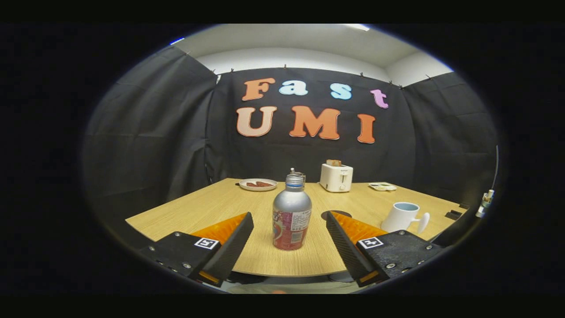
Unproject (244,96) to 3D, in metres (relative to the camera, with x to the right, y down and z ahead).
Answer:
(-0.286, -0.544, 0.877)

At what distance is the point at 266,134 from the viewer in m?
0.879

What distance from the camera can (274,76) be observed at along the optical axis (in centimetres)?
84.7

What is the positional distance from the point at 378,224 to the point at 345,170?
36.1 centimetres

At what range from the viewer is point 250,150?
89.9 cm

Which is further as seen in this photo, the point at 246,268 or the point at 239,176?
the point at 239,176

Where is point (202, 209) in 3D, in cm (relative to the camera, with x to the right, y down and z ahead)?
(-28.0, 17.3, 41.2)

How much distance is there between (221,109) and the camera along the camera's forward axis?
893mm

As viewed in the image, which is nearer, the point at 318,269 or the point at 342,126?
the point at 318,269

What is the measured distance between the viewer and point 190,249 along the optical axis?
6.0 cm

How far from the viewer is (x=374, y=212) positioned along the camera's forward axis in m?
0.400

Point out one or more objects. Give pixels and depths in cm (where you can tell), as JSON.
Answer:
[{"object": "plate", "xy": [258, 184]}, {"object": "toaster", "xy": [336, 177], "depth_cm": 63.2}, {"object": "table", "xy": [212, 205], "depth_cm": 45.8}, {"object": "coaster", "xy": [329, 214]}, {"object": "cup", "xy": [404, 217]}, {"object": "bottle", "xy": [291, 213], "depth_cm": 21.8}]

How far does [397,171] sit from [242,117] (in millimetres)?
1170

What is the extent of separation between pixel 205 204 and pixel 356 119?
0.984 metres

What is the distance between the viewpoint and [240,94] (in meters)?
0.878

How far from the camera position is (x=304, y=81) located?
834 millimetres

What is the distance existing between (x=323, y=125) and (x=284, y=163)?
0.369 metres

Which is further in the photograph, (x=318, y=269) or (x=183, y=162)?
(x=183, y=162)
